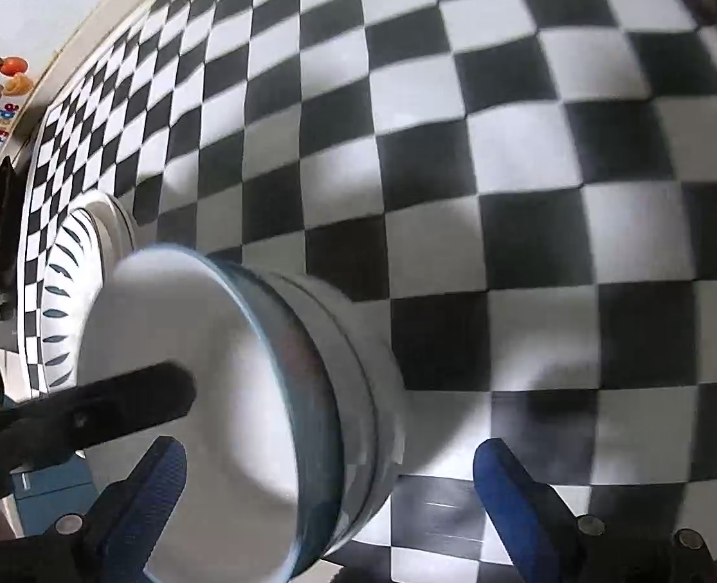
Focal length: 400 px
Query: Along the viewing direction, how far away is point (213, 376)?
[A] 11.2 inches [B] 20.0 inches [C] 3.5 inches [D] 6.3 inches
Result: D
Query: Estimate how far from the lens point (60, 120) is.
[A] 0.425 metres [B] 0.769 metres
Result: A
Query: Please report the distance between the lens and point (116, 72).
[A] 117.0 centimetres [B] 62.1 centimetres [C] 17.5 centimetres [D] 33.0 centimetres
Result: D
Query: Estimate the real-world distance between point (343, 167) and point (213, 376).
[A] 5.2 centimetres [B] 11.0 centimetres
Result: B
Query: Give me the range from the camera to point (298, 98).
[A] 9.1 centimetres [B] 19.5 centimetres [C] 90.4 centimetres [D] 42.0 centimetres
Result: B
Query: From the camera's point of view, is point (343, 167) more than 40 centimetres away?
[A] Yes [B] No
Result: B
